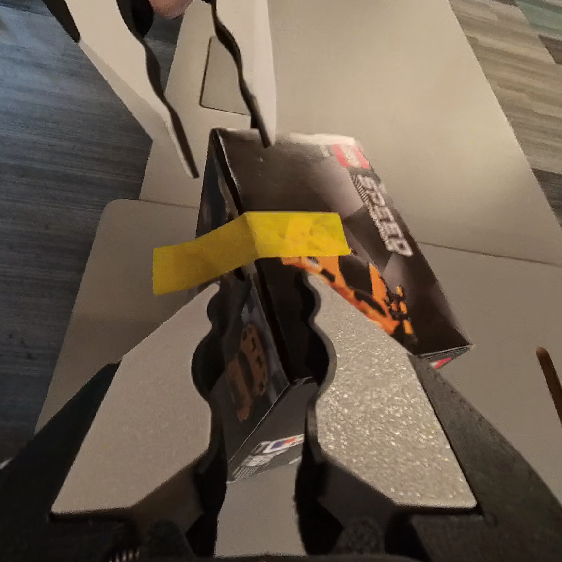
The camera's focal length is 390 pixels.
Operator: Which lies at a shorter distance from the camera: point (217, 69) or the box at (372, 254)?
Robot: The box at (372, 254), I think.
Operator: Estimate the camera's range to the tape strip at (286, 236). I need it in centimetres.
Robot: The depth is 17.6 centimetres.
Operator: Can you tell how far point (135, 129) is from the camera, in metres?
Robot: Roughly 1.731 metres from the viewpoint.
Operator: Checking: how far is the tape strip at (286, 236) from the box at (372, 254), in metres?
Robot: Estimated: 0.042 metres.
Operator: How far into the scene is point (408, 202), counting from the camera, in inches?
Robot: 27.7 inches from the camera.
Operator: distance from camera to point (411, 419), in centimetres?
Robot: Somewhere near 7.7 centimetres.
